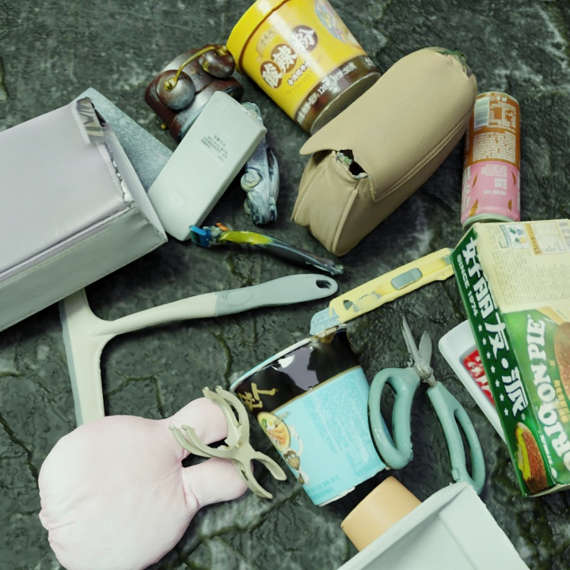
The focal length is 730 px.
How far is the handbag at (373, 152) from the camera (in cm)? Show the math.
Edges: (295, 222), (468, 66)
Real span across the line of sight ≈ 21.4 cm
Apparent span = √((468 − 295)² + (222 − 66)²) = 233 px
Depth = focal length × real span / apparent span = 730 × 21.4 / 233 = 67.0 cm
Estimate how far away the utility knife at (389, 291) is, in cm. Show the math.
Edges: (310, 322), (451, 261)
Real span across the line of sight ≈ 14.7 cm
Apparent span = √((451 − 310)² + (322 − 261)²) = 154 px
Depth = focal length × real span / apparent span = 730 × 14.7 / 154 = 69.7 cm
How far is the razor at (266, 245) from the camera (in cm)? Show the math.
Edges: (190, 233), (343, 267)
Real span across the line of sight ≈ 14.3 cm
Apparent span = √((343 − 190)² + (267 − 233)²) = 157 px
Depth = focal length × real span / apparent span = 730 × 14.3 / 157 = 66.5 cm
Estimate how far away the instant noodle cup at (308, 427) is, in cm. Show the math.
Edges: (280, 350), (365, 481)
Real span across the line of sight ≈ 12.8 cm
Apparent span = √((365 − 280)² + (481 − 350)²) = 156 px
Depth = focal length × real span / apparent span = 730 × 12.8 / 156 = 59.9 cm
